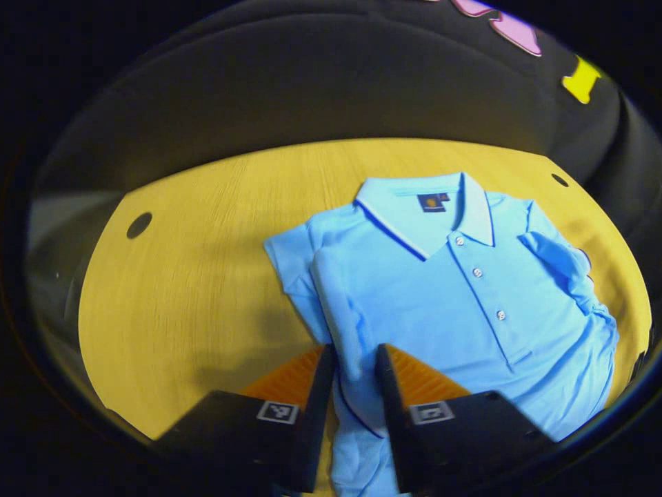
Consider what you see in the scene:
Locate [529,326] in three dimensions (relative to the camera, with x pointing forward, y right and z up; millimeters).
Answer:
(118, 164, -75)

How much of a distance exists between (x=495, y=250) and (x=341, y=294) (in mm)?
160

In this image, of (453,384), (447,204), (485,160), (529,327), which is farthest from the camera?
(485,160)

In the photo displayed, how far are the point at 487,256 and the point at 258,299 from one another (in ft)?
0.688

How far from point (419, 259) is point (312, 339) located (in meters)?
0.114

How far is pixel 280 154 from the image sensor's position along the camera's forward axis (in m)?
0.310

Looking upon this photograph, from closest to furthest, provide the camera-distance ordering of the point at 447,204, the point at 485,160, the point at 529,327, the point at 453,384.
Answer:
the point at 453,384 < the point at 529,327 < the point at 447,204 < the point at 485,160

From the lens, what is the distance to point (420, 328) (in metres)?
0.137

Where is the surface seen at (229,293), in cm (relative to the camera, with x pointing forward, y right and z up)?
(17.0, -8.8, -4.3)

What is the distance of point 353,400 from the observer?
0.103 meters

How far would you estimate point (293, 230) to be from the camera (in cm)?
20.7

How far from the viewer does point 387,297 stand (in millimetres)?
158

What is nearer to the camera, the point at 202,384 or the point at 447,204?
the point at 202,384

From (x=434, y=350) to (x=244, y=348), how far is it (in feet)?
0.453

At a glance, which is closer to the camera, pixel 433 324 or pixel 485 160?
pixel 433 324

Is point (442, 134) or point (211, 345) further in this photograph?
point (442, 134)

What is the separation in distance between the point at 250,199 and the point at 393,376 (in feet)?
0.809

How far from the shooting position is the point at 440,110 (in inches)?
9.77

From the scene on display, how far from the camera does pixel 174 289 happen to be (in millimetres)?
176

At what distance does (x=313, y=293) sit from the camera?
0.526ft

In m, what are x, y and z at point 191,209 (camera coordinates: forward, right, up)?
(0.251, -0.190, 0.059)

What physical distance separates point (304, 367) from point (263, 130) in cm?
32.5

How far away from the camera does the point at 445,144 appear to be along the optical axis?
1.051ft
